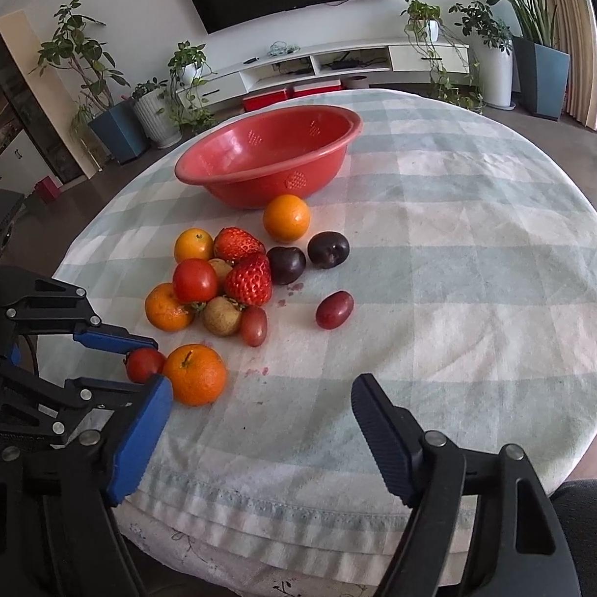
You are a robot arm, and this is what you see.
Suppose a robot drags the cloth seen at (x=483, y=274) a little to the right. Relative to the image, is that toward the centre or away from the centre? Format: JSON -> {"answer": "away from the centre"}
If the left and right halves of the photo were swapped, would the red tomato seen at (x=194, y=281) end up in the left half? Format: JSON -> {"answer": "no"}
